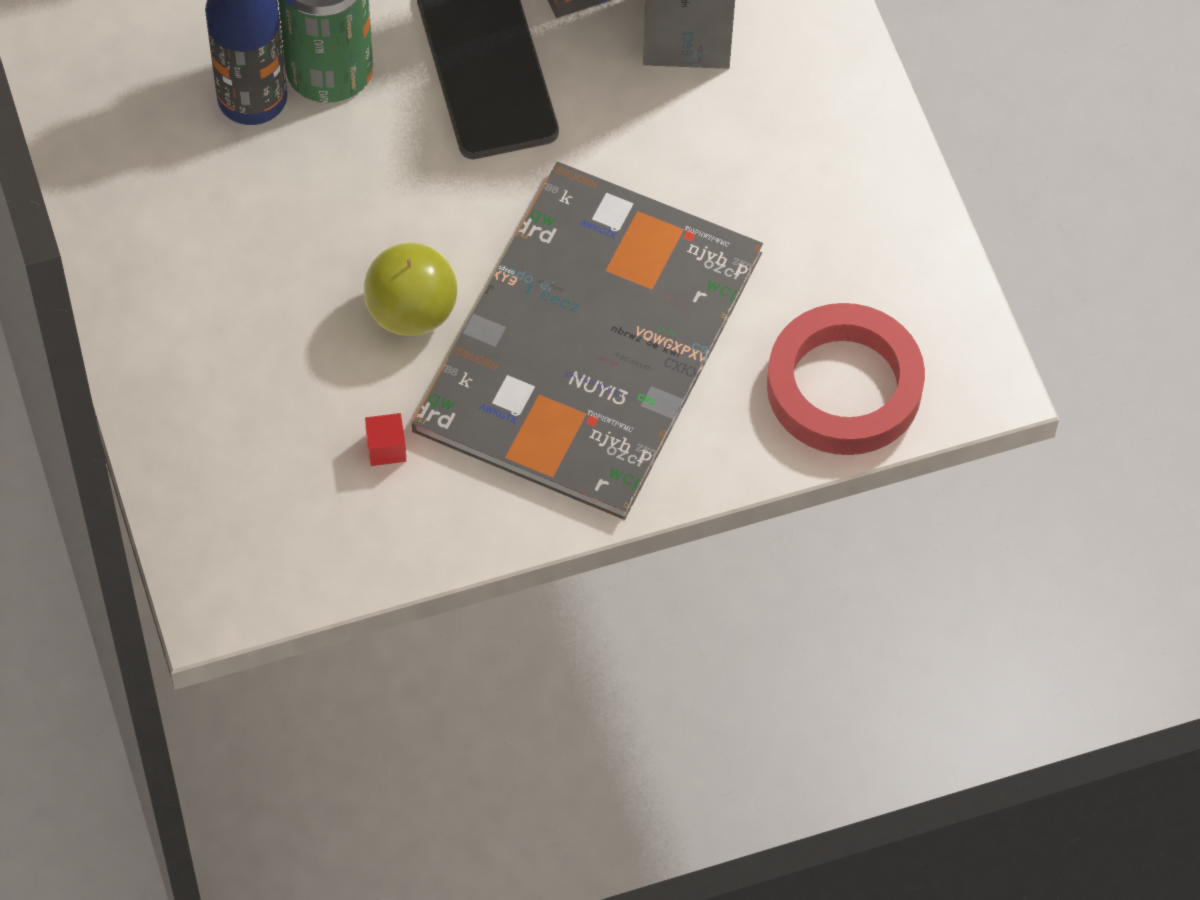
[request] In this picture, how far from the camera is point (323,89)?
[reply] Close to 271 cm.
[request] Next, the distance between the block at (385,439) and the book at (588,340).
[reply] Estimated: 17 cm.
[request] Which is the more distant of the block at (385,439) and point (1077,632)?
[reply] Point (1077,632), it's more distant.
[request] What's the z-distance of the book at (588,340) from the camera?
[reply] Roughly 262 cm from the viewpoint.
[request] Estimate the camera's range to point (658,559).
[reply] Roughly 324 cm.
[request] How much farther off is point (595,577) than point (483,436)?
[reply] About 65 cm further away.
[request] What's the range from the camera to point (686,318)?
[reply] 263 cm from the camera.
